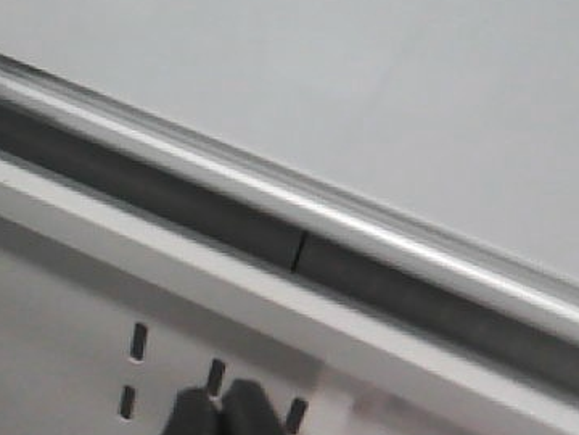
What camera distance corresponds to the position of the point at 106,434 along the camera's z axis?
0.405m

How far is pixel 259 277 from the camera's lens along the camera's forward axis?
0.318 metres

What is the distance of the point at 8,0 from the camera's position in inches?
11.49

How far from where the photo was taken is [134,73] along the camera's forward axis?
0.291 metres

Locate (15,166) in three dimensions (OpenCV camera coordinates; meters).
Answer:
(-0.118, -0.022, 0.332)

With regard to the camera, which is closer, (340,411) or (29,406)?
(340,411)

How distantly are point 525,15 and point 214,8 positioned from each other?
0.325 ft

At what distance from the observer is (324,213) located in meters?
0.289

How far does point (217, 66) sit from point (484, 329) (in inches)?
5.47

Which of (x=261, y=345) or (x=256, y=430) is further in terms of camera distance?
(x=261, y=345)

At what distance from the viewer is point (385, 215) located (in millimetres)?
288

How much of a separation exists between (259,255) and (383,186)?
0.214 ft

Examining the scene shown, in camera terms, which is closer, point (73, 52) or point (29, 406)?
point (73, 52)

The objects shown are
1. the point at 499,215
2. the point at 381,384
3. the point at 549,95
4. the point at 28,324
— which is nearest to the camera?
the point at 549,95

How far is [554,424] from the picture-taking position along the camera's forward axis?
0.307 m

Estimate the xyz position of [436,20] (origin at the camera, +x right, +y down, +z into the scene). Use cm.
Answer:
(4.5, -6.0, 24.8)

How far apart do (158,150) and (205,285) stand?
60 millimetres

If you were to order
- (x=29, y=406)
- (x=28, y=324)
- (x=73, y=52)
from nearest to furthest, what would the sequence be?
(x=73, y=52) → (x=28, y=324) → (x=29, y=406)

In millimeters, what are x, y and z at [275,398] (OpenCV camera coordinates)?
(-6, 82, 355)

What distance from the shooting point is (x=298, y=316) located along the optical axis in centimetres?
31.4

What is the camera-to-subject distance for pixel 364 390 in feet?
1.103

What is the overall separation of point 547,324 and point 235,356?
13.3cm

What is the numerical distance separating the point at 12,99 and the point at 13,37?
0.080 ft
